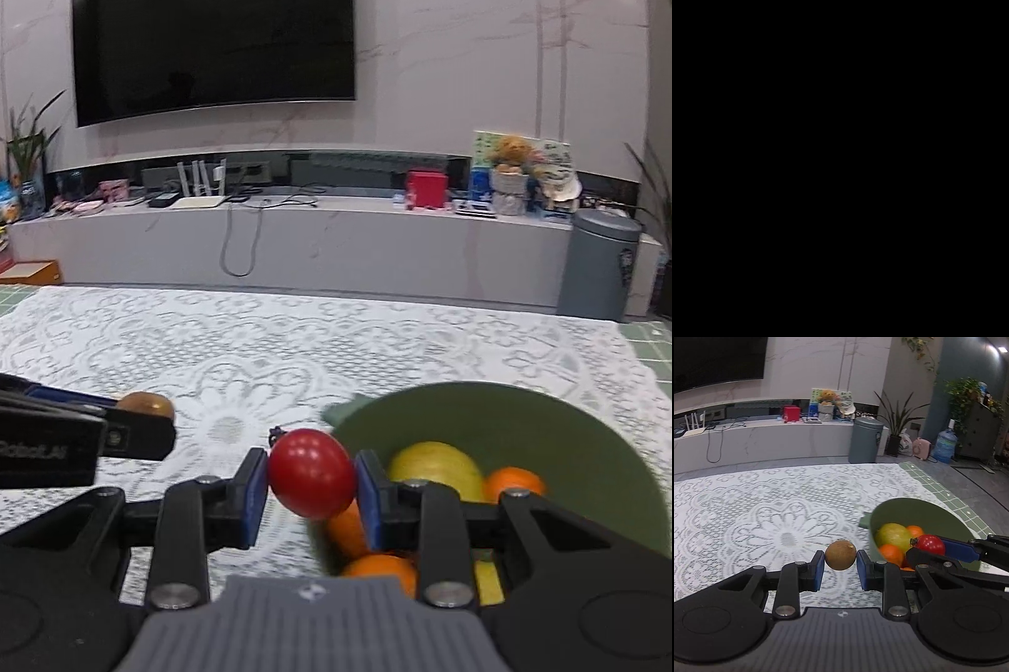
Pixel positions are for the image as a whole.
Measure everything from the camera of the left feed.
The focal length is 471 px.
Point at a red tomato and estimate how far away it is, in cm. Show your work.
Position in the image: (311, 472)
Edge pixels: (312, 429), (312, 521)
Apparent span = 521 − 429 = 92 px
Real span ≈ 2.8 cm
Depth = focal length × real span ÷ apparent span = 471 × 2.8 ÷ 92 = 14.3 cm
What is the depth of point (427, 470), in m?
0.257
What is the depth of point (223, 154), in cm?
178.7
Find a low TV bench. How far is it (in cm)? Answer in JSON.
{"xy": [295, 241], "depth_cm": 165.2}
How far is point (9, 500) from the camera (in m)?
0.302
